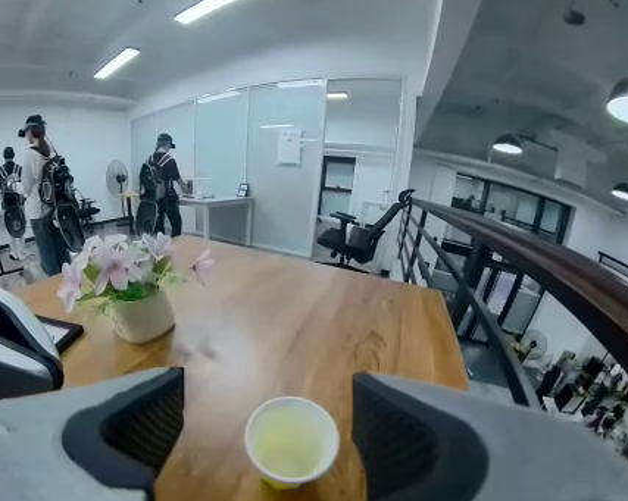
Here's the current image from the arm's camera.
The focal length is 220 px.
Say the depth of the cup at (293, 438).
[A] 0.73 meters [B] 0.34 meters [C] 0.16 meters
[C] 0.16 meters
Need depth of pixel (387, 397) from the camera.
[A] 0.07 meters [B] 0.03 meters [C] 0.01 meters
[A] 0.07 meters
How much larger is the depth of pixel (312, 157) than that of pixel (371, 250)?
[A] 2.17 meters [B] 1.10 meters [C] 0.56 meters
[C] 0.56 meters
need distance the cup at (293, 438) to pixel (281, 163)
[A] 2.10 meters [B] 3.17 meters [C] 4.79 meters
[B] 3.17 meters
Less than 2.1 meters from the camera: is that where pixel (281, 163) is?
[A] Yes [B] No
[B] No
Is pixel (155, 285) more in the foreground than pixel (290, 212)?
[A] No [B] Yes
[B] Yes
At what distance from the camera does pixel (259, 196) appear?
[A] 31.08 meters [B] 3.18 meters [C] 6.80 meters [D] 14.54 meters
[B] 3.18 meters
